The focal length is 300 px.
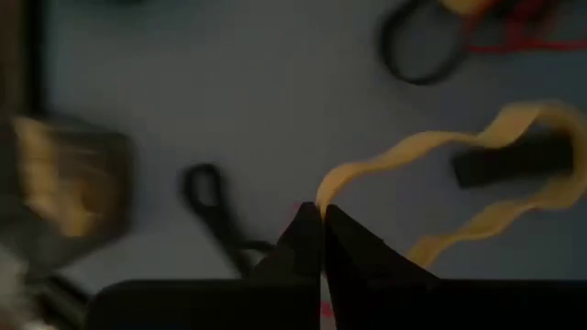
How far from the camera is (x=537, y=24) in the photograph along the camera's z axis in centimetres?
16.2

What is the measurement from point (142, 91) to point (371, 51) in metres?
0.230

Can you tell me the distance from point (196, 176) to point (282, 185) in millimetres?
84

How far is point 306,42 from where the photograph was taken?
22.1 cm

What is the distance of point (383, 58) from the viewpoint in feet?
0.648

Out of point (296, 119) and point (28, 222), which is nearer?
point (296, 119)

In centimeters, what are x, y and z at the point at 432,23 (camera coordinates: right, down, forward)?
(8.6, -9.0, 18.5)

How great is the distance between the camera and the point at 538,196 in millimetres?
173

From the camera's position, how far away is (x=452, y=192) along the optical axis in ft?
0.631

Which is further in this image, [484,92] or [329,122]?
[329,122]

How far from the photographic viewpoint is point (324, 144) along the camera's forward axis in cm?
22.6

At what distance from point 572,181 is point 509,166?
32 millimetres

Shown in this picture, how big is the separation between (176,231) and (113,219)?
7.2cm

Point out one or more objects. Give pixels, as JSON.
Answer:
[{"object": "tan rubber band", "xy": [552, 193]}]

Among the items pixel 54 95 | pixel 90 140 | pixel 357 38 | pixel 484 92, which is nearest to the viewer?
pixel 484 92

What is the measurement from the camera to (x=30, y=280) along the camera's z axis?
0.416 metres

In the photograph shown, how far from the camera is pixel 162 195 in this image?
0.308 meters

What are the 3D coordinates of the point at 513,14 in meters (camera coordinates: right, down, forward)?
(0.120, -0.085, 0.163)
